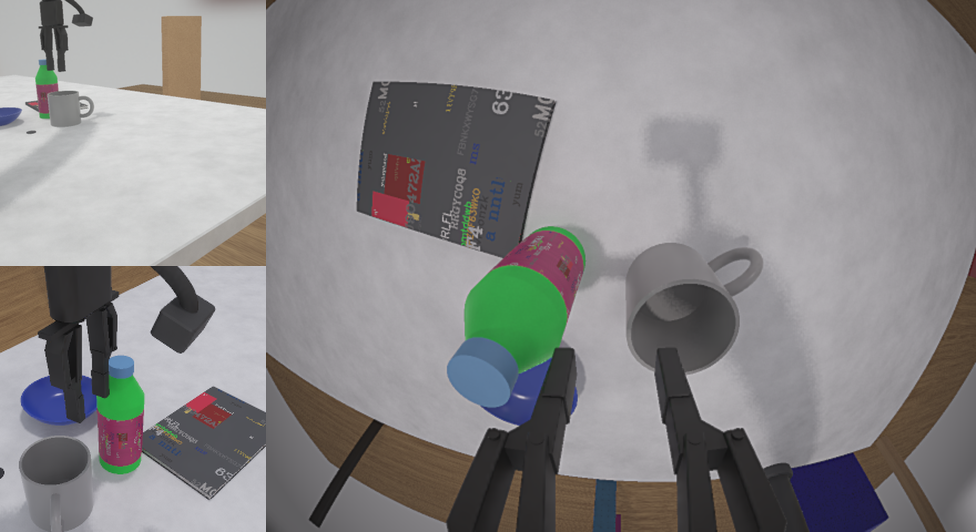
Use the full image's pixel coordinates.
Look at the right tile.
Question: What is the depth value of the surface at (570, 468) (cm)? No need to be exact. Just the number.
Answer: 37

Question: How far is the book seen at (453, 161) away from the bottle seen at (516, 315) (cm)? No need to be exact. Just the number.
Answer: 17

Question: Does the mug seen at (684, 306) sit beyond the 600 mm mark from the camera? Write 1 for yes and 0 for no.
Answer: 0

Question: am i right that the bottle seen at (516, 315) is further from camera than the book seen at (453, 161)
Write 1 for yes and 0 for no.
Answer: 0

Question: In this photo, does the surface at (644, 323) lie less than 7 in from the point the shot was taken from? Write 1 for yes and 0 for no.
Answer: 0

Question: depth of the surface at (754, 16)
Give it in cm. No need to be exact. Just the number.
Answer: 17

